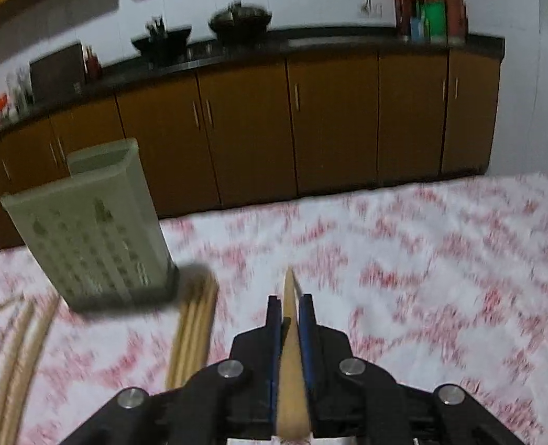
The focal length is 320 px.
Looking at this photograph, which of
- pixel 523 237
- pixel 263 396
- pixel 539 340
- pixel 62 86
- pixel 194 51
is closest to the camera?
pixel 263 396

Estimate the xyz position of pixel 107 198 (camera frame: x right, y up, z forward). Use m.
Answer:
(-0.130, 0.019, 0.227)

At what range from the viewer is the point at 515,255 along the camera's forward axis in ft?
0.945

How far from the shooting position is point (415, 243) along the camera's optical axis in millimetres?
333

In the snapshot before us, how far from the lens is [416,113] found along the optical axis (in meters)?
1.410

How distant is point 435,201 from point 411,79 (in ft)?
3.943

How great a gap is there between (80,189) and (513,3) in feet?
6.264

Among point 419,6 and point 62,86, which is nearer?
point 419,6

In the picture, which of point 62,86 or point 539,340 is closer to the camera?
point 539,340

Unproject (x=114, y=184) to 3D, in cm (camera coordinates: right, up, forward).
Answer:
(-12.1, 2.9, 22.1)

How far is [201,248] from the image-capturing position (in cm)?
36.5

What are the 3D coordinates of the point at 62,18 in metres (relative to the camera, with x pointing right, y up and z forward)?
(-1.355, 1.284, 1.391)

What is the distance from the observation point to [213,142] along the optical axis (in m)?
1.410

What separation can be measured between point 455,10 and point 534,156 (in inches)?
38.02

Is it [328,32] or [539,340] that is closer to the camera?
[539,340]

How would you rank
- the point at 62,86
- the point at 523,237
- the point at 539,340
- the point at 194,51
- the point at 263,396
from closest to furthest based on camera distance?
the point at 263,396 < the point at 539,340 < the point at 523,237 < the point at 194,51 < the point at 62,86

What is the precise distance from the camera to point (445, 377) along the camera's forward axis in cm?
19.3

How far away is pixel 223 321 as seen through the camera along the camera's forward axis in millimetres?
273

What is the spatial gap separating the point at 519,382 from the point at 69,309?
0.435 metres

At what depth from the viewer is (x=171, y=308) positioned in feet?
0.957

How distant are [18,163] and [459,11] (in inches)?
103.10

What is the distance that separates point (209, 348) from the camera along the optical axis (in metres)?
0.249

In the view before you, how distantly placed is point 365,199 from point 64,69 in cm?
203.7
